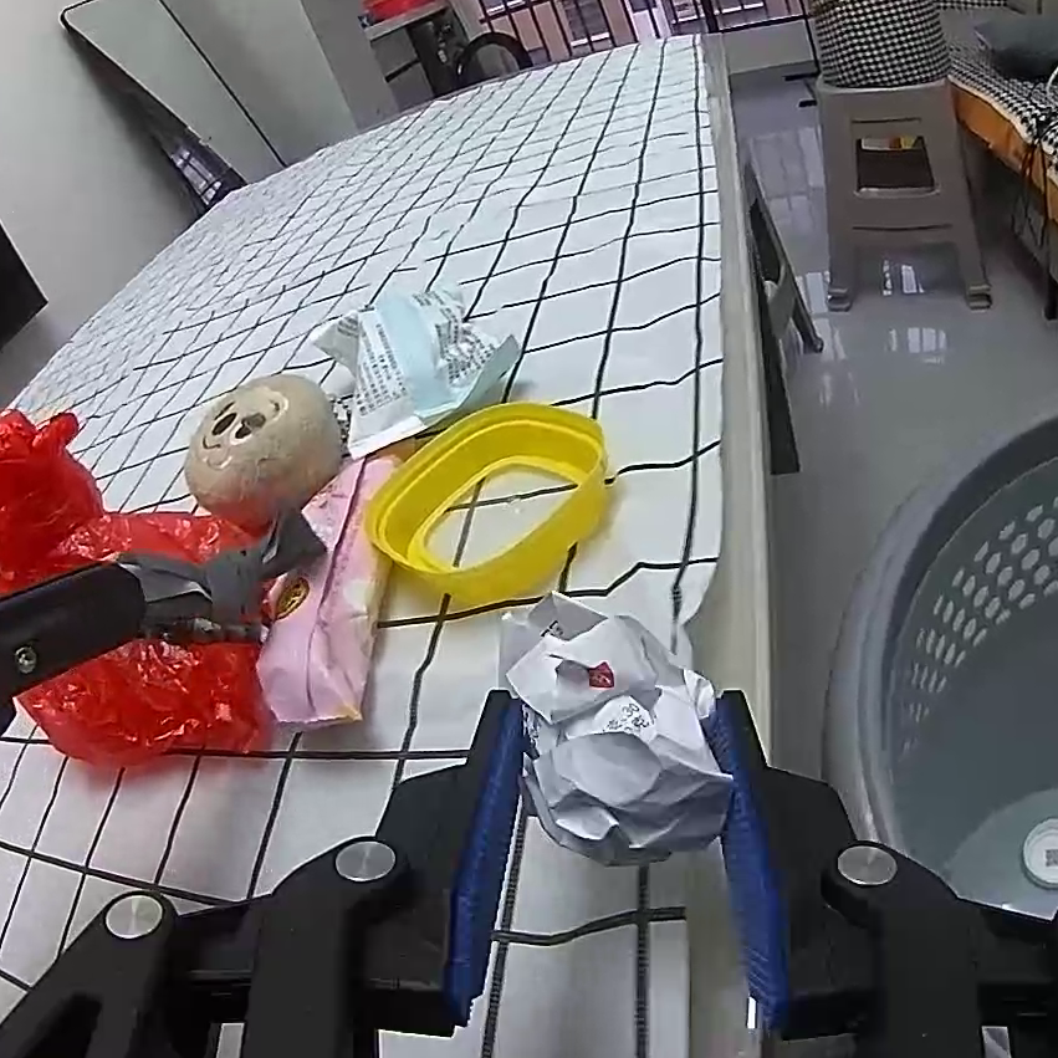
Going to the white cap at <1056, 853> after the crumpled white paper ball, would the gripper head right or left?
Right.
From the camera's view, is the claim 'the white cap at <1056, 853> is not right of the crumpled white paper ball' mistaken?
Yes.
